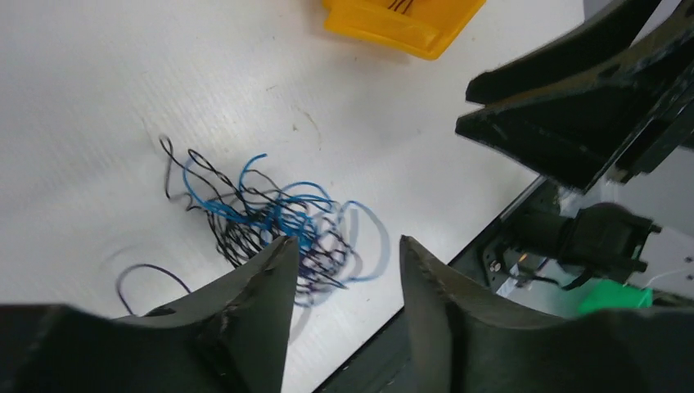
In the gripper's forward direction, the gap from the tips to the yellow bin @ <415, 26> measures 21.5 centimetres.
With respect to the fingers, the yellow bin @ <415, 26> is located on the right.
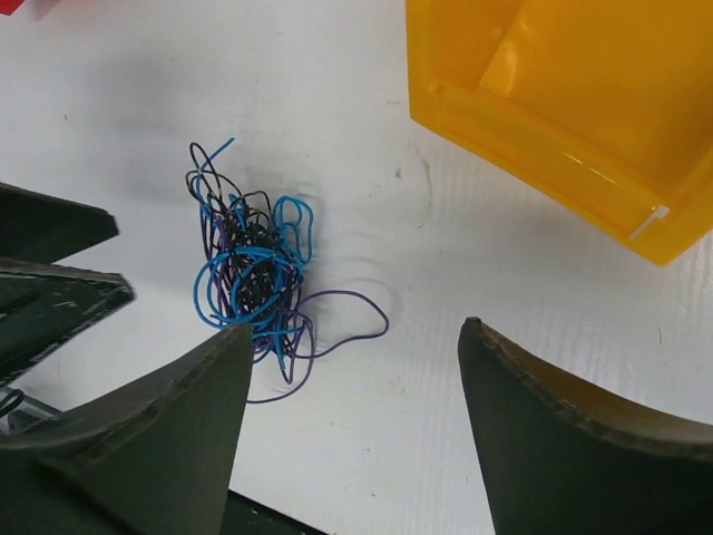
In the gripper's forward direction, the gap from the tips to the yellow bin @ <645, 105> measures 9.6 centimetres.
With respect to the fingers, the yellow bin @ <645, 105> is located on the right.
